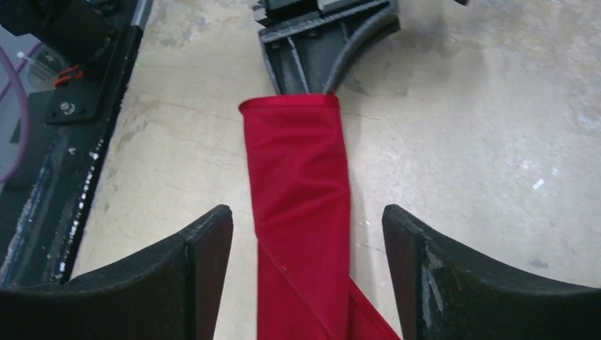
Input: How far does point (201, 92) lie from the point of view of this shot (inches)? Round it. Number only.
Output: 14
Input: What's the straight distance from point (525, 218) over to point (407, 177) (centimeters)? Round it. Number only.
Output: 8
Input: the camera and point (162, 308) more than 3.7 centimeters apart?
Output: yes
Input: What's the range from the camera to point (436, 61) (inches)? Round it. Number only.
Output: 11
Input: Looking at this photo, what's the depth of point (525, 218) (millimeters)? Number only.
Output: 225
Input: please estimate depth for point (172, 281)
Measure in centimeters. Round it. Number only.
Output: 9
